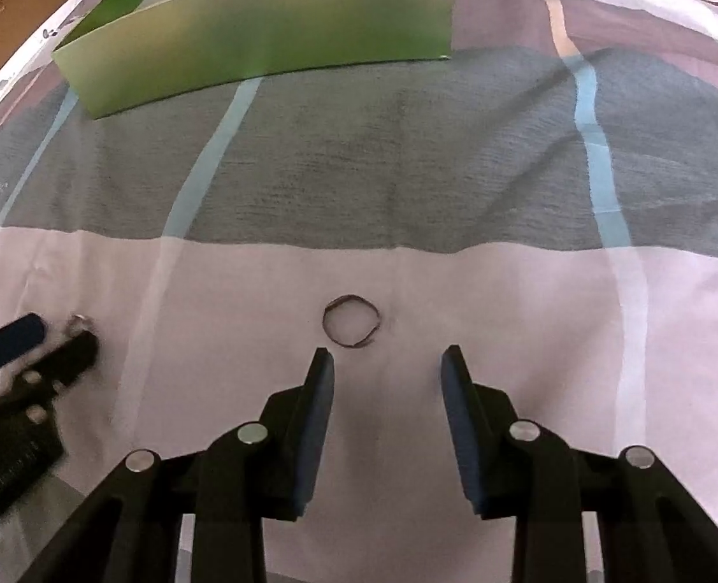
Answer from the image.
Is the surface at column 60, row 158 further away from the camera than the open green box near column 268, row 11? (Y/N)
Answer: Y
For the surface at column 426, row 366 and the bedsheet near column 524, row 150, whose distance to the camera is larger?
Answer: The bedsheet near column 524, row 150
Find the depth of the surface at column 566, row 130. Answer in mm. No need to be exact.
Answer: 168 mm
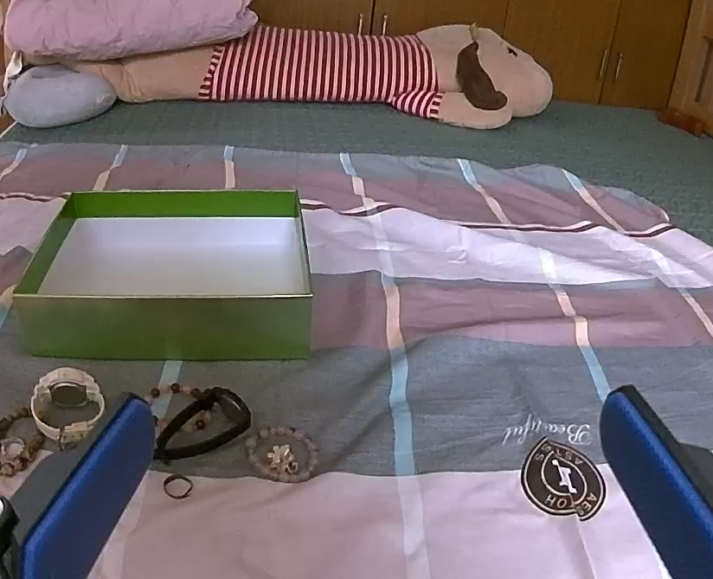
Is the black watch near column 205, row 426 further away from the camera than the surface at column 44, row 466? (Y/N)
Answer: Y
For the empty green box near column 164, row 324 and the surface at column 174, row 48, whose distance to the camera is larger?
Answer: The surface at column 174, row 48
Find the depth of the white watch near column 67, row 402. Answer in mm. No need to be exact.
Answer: 402 mm
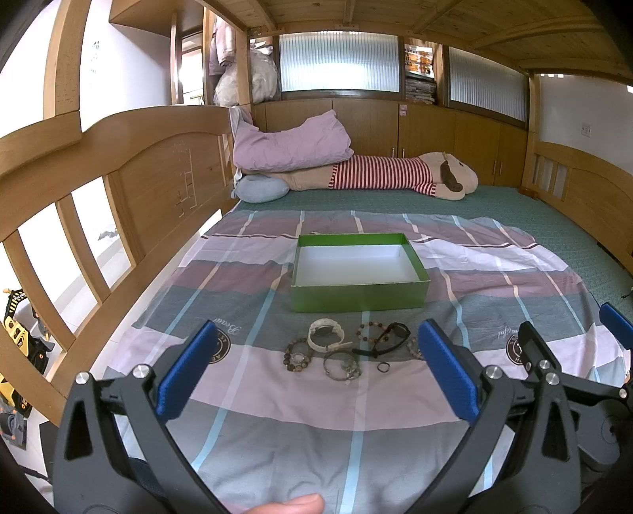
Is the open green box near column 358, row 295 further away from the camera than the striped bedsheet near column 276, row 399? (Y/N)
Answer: Y
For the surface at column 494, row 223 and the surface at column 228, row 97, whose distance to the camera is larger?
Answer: The surface at column 228, row 97
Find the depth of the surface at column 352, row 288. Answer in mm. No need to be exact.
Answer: 442 mm
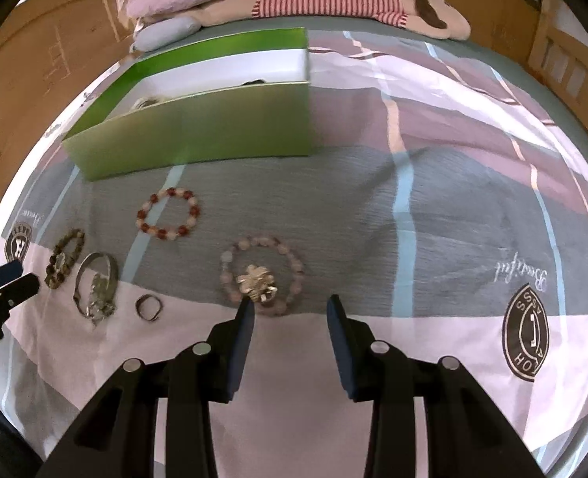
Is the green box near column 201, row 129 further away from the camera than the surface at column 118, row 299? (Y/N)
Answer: Y
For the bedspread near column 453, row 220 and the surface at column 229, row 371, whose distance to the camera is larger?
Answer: The bedspread near column 453, row 220
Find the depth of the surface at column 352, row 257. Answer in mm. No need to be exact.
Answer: 156 mm
